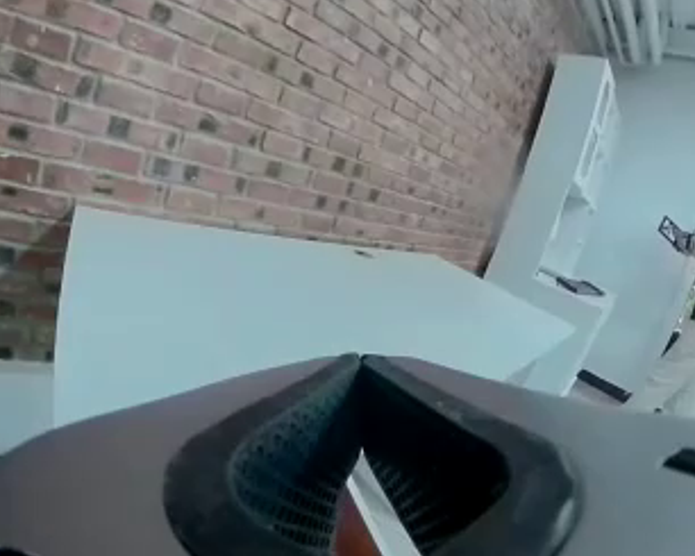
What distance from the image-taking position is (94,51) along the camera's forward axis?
1.432ft

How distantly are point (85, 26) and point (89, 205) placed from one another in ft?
1.104

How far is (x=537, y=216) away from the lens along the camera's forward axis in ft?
4.957

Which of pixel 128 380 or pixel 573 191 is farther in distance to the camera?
pixel 573 191

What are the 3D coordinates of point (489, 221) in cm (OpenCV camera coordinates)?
(71.4, -26.5, 163.5)

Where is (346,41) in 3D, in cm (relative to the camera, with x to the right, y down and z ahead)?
(-0.4, -58.4, 72.1)

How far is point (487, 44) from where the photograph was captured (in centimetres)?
104.8

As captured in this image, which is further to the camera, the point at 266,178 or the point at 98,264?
the point at 266,178

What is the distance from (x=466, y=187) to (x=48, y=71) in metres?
1.407

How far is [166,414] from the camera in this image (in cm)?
8.2

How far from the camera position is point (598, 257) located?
2.251 metres

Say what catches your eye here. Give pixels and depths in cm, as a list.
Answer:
- brick wall [187, 26]: 50.5 cm

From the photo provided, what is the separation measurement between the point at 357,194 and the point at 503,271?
1017 mm

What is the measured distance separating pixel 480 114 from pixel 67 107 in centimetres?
133.5

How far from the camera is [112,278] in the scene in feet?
1.368

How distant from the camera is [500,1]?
98.7cm

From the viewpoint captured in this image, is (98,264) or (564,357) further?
(564,357)

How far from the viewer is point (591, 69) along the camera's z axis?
123.7cm
